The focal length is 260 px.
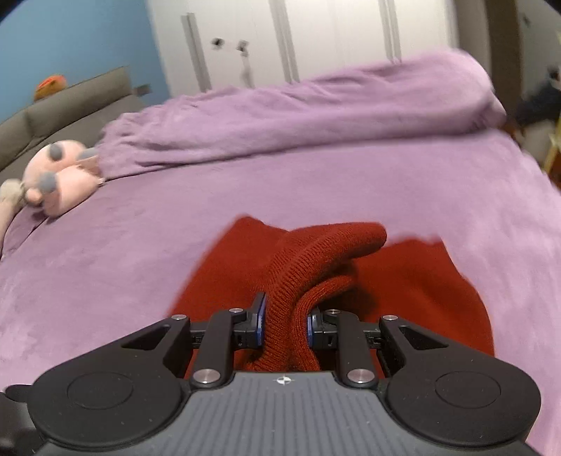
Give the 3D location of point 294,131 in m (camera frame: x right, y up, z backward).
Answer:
(0.027, 0.254, -0.570)

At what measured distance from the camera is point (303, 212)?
38.8 cm

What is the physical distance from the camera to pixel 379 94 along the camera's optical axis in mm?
569

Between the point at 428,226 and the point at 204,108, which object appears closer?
the point at 428,226

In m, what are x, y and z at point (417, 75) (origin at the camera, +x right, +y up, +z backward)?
(0.366, 0.447, -0.533)

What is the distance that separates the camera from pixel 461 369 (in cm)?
5.1

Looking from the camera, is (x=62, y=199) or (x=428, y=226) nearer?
(x=428, y=226)

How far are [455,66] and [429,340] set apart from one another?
775 millimetres

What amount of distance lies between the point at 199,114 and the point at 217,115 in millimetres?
76

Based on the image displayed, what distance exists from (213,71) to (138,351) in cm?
236.1

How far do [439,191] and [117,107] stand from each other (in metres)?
1.849

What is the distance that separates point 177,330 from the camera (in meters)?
0.078

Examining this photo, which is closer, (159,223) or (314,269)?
(314,269)

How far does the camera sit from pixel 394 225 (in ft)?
1.051

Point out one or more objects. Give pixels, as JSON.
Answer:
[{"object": "red knit garment", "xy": [326, 274]}]

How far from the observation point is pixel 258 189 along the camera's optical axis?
0.476 metres

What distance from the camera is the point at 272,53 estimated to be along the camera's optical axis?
5.312 ft

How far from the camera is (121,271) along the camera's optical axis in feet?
1.209
